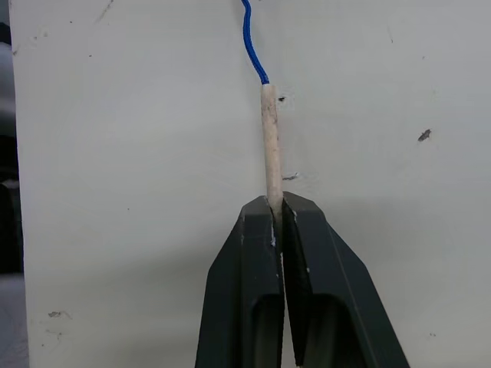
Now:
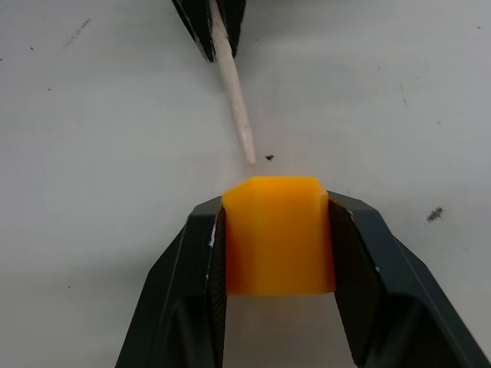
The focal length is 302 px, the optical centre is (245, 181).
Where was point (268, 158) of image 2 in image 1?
[281, 100]
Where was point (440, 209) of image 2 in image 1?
[429, 130]
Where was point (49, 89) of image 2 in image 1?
[89, 59]
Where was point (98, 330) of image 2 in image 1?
[156, 244]
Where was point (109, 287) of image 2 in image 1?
[161, 211]
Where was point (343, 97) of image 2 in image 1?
[340, 47]
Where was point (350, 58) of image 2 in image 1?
[344, 14]
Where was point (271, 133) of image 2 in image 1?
[282, 79]
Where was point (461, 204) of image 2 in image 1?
[446, 126]
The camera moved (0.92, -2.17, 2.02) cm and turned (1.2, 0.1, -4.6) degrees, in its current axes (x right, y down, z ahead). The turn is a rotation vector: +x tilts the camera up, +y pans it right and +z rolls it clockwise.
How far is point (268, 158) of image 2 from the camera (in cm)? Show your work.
In image 1: (281, 100)
Lens distortion: small
Corrected for the turn = (281, 100) rotated by (-1.2, -0.1, 4.6) degrees = (286, 110)
Shift in y = 110 - 158 = -48 px
Pixels from centre = 110 - 181 = -71 px
Depth = (focal length * move down - pixels from centre * move ahead) / shift = (302 * (-2.17) - (-71) * 2.02) / (-48) = (-655.34 - (-143.42)) / (-48) = -511.92 / (-48) = 10.7 cm
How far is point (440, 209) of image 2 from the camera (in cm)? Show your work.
In image 1: (429, 130)
Lens distortion: small
Corrected for the turn = (429, 130) rotated by (-1.2, -0.1, 4.6) degrees = (431, 151)
Shift in y = 151 - 209 = -58 px
Pixels from centre = 151 - 181 = -30 px
Depth = (focal length * move down - pixels from centre * move ahead) / shift = (302 * (-2.17) - (-30) * 2.02) / (-58) = (-655.34 - (-60.6)) / (-58) = -594.74 / (-58) = 10.3 cm
